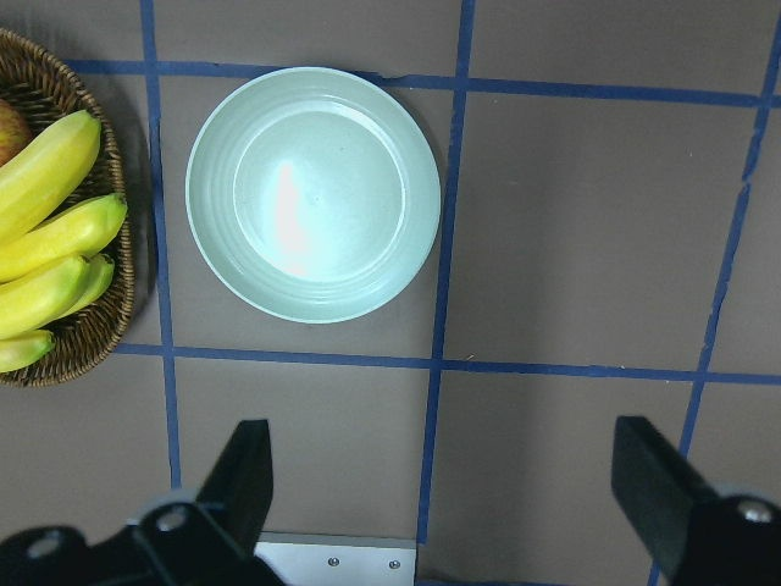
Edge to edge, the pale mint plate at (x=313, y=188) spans 8 inches.
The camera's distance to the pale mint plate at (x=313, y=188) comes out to 18 inches.
